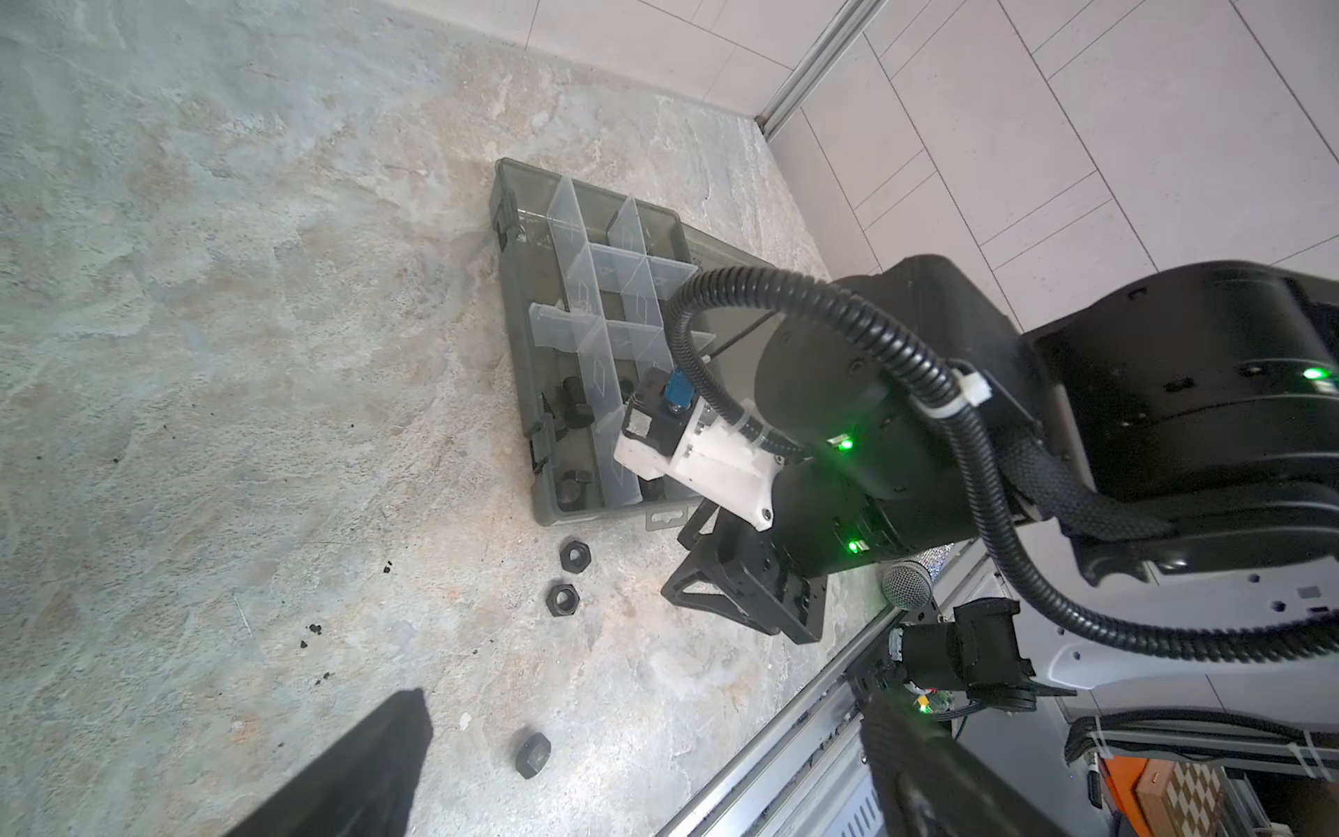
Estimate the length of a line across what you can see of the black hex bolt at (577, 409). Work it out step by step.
Real size ≈ 4.7 cm
Edge pixels: (576, 376), (579, 428)
Size in the image = √((579 − 576)² + (428 − 376)²) = 52 px
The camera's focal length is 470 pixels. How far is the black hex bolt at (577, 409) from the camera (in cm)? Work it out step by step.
Depth = focal length × real size / size in the image = 470 × 4.7 / 52 = 42.5 cm
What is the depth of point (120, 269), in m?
0.278
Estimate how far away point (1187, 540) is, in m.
0.139
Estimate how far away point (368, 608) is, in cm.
28.8
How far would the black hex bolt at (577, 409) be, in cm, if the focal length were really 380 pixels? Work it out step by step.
Depth = focal length × real size / size in the image = 380 × 4.7 / 52 = 34.3 cm
